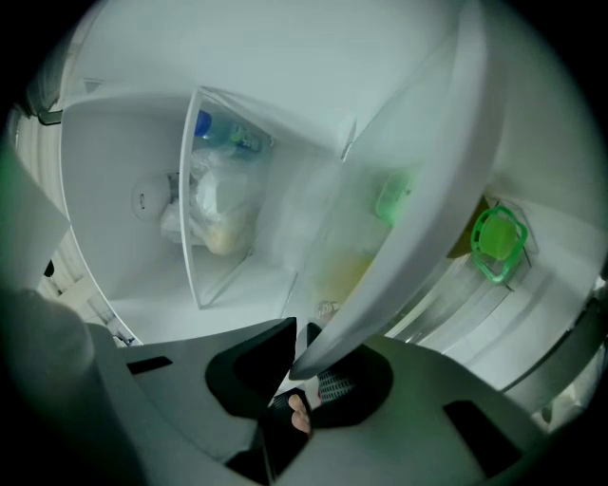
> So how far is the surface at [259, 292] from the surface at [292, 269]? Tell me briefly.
The real-world distance between the surface at [259, 292] and the surface at [292, 269] is approximately 16.4 centimetres.
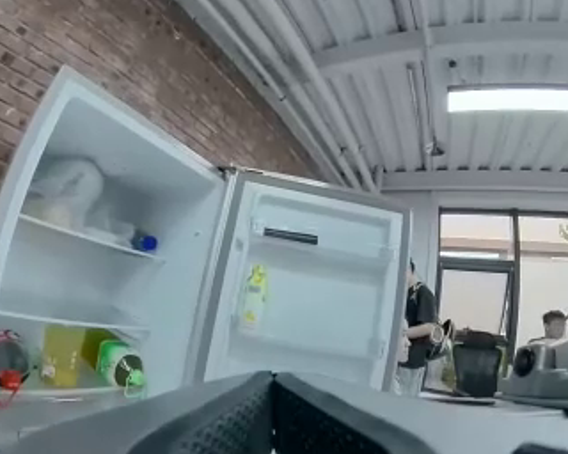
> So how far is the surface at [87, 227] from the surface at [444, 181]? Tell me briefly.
The real-world distance between the surface at [87, 227] and the surface at [444, 181] is approximately 341.1 centimetres.
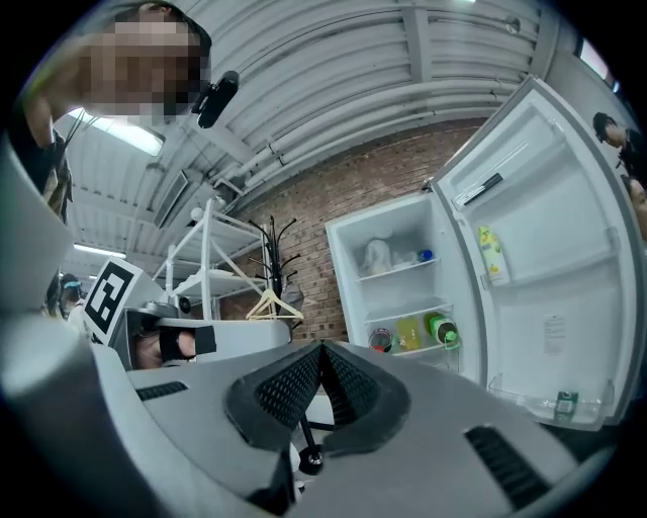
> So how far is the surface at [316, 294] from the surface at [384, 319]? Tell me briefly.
The real-world distance between the surface at [316, 294] and the surface at [384, 319] is approximately 67.8 centimetres.
